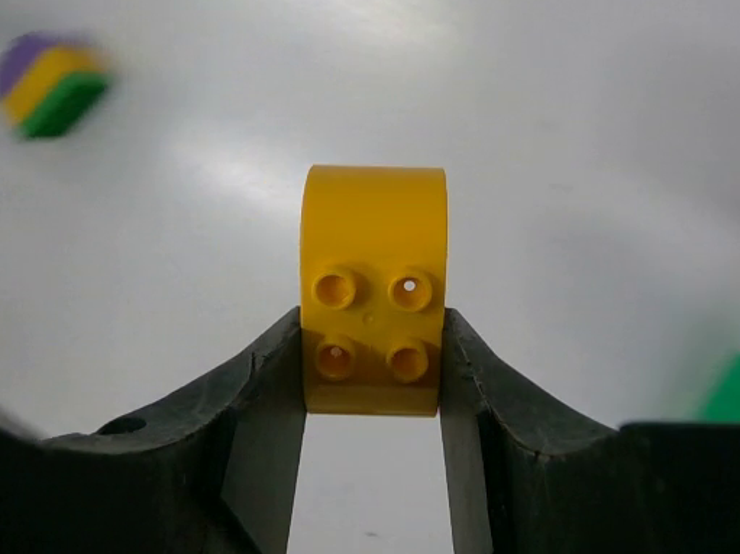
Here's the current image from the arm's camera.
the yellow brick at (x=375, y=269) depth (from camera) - 124mm.
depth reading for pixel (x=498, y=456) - 55mm.
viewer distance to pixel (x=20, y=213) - 439mm.
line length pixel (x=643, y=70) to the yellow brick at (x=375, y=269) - 243mm.
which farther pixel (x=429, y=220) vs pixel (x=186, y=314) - Pixel (x=186, y=314).
